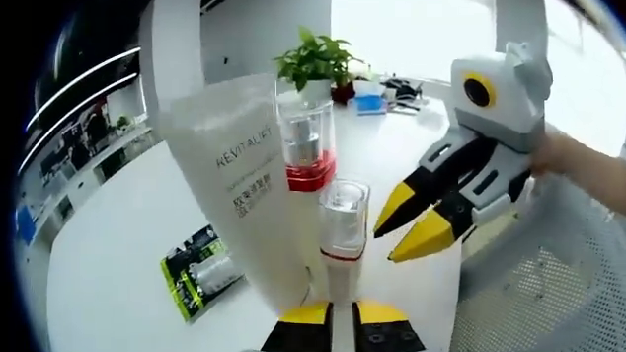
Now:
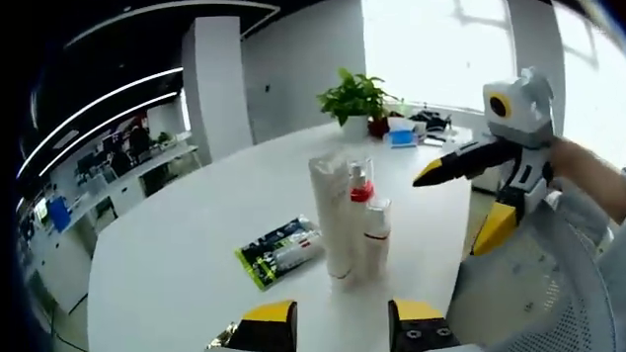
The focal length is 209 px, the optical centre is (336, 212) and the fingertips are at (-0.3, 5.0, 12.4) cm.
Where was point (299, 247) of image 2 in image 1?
[226, 261]
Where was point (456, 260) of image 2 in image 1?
[456, 267]
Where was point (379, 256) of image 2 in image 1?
[348, 282]
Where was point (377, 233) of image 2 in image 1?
[345, 251]
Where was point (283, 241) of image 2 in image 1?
[213, 246]
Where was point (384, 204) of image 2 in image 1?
[358, 193]
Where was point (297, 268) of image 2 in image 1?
[227, 290]
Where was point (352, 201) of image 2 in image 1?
[295, 190]
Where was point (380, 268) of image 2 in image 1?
[350, 295]
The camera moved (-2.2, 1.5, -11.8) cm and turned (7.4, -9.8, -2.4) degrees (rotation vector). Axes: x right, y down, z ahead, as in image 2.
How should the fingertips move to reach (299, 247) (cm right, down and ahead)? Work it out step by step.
Same point in image 1: (226, 261)
Lens distortion: too large to triangulate
Depth ≈ 31.4 cm
Right of the camera = (x − centre x) × depth / focal length = (299 − 336) × 31.4 / 209 = -5.6 cm
Down from the camera = (y − centre y) × depth / focal length = (247 − 212) × 31.4 / 209 = 5.3 cm
Offset = (right, down, depth) − fingertips = (-5.6, 5.3, 31.4) − (-0.3, 5.0, 12.4) = (-5.3, 0.3, 19.0) cm
Between the fingers? no
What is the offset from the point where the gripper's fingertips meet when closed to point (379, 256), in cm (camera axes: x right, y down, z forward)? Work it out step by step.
Same point in image 1: (348, 282)
Lens distortion: small
Corrected for the turn = (348, 282) rotated by (-7.4, 9.8, 2.4) degrees = (383, 317)
Parallax in y = 317 − 256 = 61 px
Pixels from centre = 317 − 212 = 105 px
Depth = (focal length × move down − pixels from centre × move ahead) / parallax = (209 × 1.5 − 105 × (-11.8)) / 61 = (313.5 − (-1239)) / 61 = 1552.5 / 61 = 25.5 cm
Right of the camera ≈ 5.4 cm
Down from the camera ≈ 5.5 cm
Offset = (right, down, depth) − fingertips = (5.4, 5.5, 25.5) − (-0.3, 5.0, 12.4) = (5.7, 0.5, 13.1) cm
Between the fingers? no
